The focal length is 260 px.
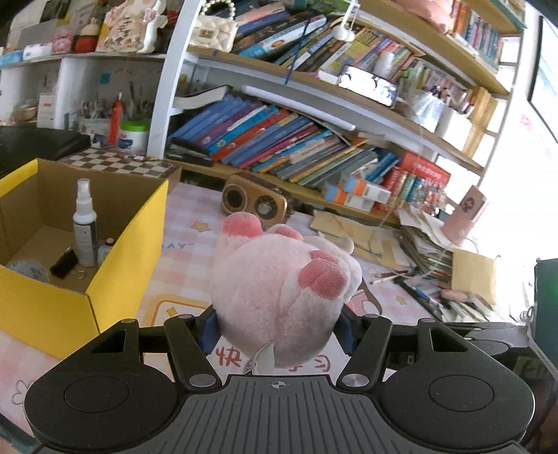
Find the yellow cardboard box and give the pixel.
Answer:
(114, 276)

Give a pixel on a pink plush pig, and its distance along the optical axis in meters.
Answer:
[279,297], 0.106 meters

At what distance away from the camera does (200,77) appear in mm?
693

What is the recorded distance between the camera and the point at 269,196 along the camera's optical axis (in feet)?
1.54

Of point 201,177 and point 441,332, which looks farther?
point 201,177

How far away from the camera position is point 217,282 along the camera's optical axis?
115mm

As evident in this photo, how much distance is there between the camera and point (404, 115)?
1.805 feet

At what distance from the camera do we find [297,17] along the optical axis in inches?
18.01

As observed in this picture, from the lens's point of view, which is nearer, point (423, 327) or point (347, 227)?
point (423, 327)

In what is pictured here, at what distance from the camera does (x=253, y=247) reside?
4.48 inches

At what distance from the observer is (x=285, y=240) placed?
118mm

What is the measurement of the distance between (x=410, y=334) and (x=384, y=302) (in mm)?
382

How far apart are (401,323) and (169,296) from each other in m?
0.36

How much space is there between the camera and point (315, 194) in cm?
70.0

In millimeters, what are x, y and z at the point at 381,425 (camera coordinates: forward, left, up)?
(43, -22, -39)

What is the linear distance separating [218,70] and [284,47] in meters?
0.27

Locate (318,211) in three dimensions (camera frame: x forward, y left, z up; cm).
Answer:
(69.1, -10.3, 8.0)

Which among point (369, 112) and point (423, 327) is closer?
point (423, 327)

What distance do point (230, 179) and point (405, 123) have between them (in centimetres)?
45.6

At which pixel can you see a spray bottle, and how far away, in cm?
[85, 227], 25.1 cm
